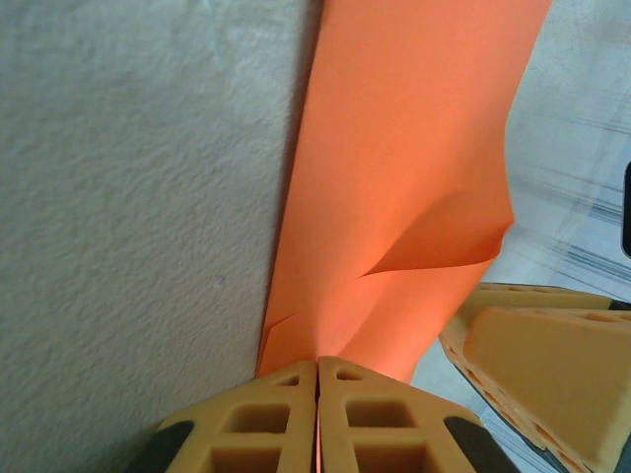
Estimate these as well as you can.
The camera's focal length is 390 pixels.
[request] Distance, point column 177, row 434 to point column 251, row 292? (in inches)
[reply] Estimated: 1.0 inches.
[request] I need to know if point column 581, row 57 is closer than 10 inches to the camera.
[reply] yes
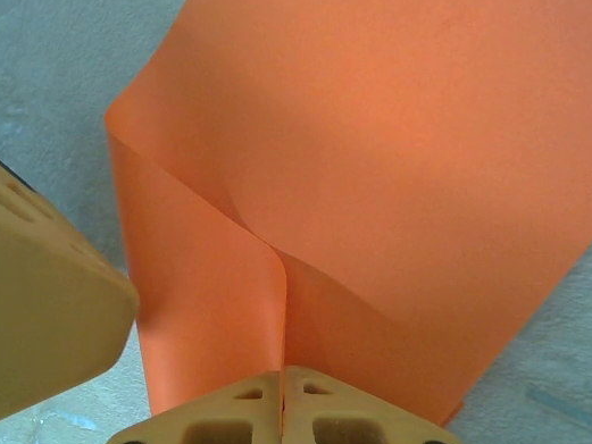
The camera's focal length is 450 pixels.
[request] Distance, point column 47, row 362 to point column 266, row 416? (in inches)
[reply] Estimated: 1.3 inches.
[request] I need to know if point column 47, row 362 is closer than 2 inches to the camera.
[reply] no
